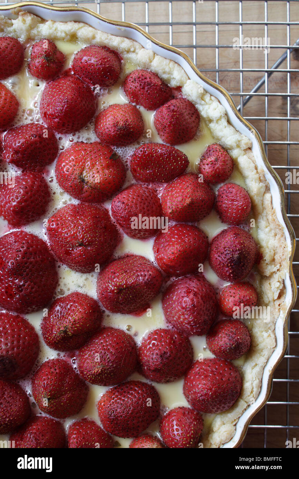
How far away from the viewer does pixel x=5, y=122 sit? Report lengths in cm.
about 26.5 centimeters
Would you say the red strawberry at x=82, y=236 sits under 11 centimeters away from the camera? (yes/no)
no
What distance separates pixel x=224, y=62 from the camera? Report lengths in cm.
about 30.6 centimeters
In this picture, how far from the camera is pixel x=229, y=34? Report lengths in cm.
about 30.7 centimeters
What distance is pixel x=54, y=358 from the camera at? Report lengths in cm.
about 26.8 centimeters
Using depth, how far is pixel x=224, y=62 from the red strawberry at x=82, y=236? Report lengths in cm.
about 13.7 centimeters
